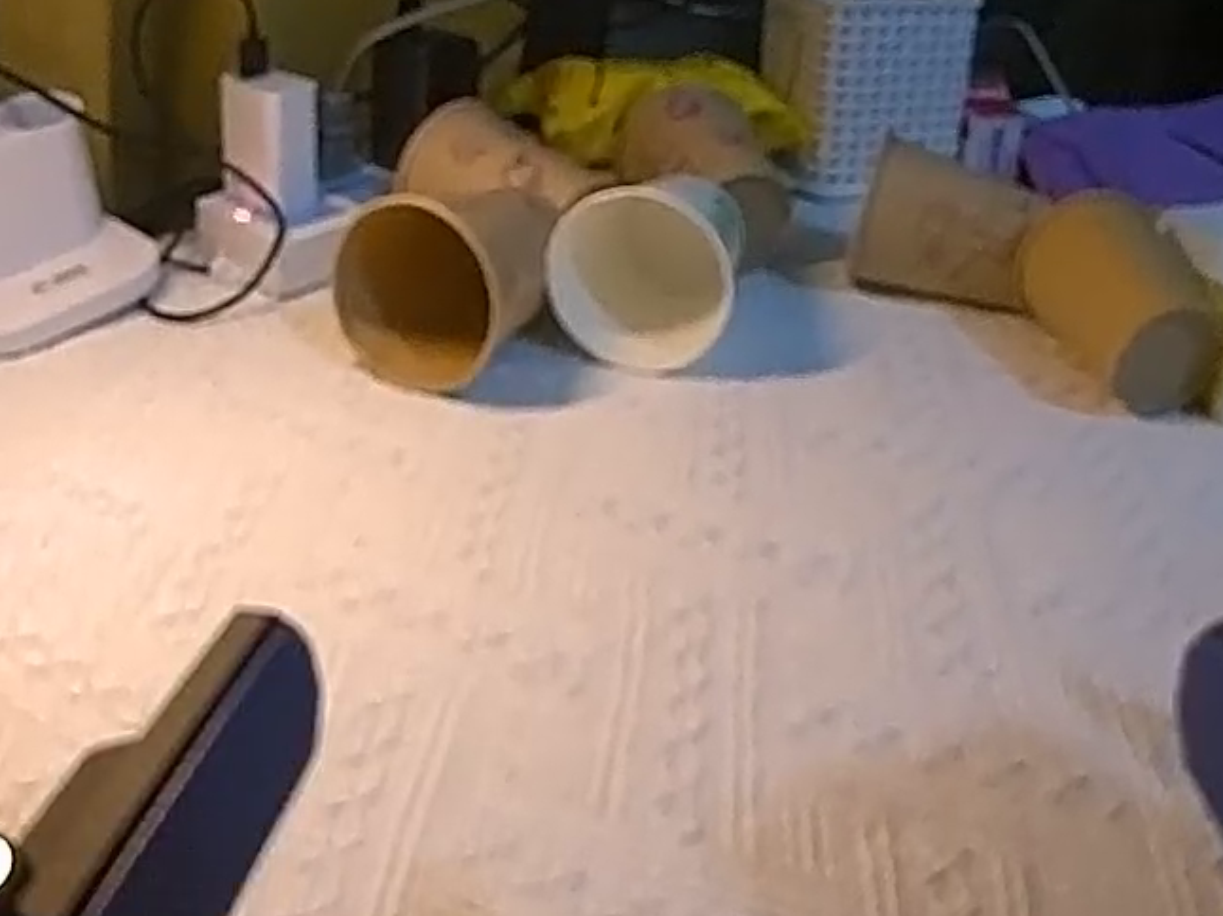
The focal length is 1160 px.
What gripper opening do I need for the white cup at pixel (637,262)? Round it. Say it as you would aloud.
Three inches.
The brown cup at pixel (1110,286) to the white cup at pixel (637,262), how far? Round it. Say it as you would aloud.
Seven inches.
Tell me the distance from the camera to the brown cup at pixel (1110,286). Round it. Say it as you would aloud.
Seventeen inches.
